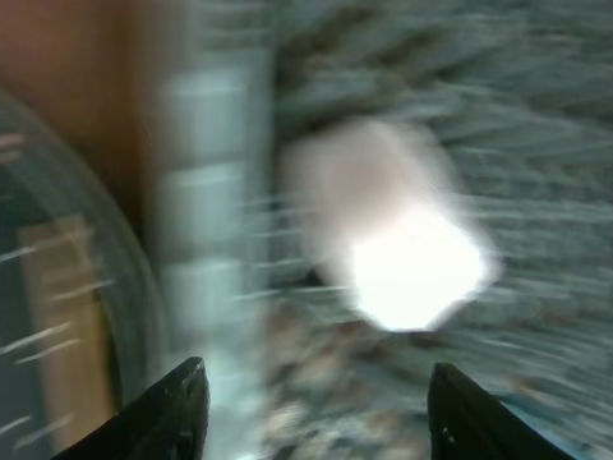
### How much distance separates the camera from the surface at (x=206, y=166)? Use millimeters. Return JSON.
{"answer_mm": 200}

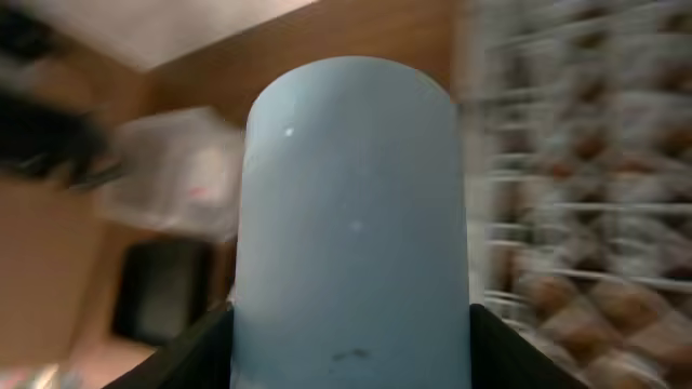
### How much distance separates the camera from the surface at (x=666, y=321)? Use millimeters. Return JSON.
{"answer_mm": 245}

